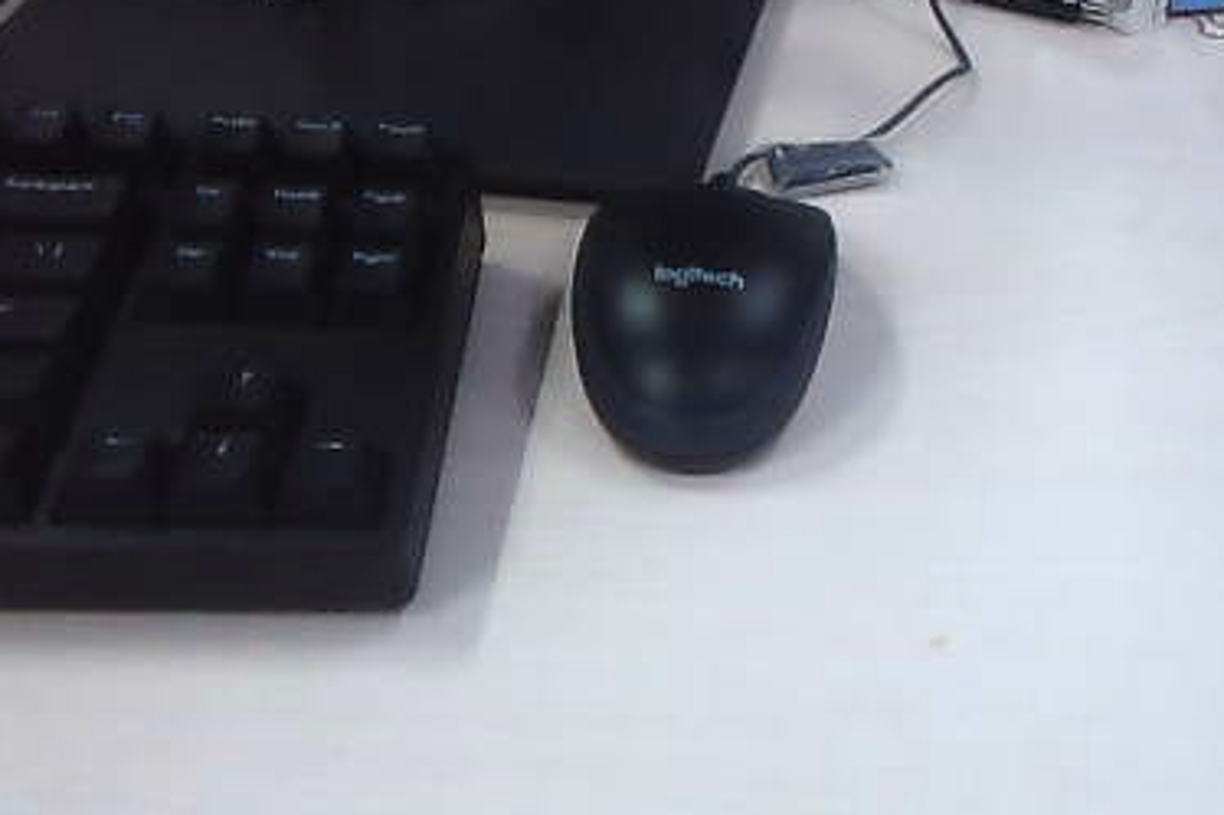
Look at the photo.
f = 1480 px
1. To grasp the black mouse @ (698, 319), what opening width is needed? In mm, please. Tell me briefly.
58 millimetres or so.
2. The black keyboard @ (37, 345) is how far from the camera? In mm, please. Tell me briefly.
Roughly 297 millimetres from the viewpoint.
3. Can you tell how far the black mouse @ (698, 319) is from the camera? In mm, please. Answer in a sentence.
I'd say 326 millimetres.
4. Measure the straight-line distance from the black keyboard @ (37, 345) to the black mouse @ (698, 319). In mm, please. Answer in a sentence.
It's about 134 millimetres.
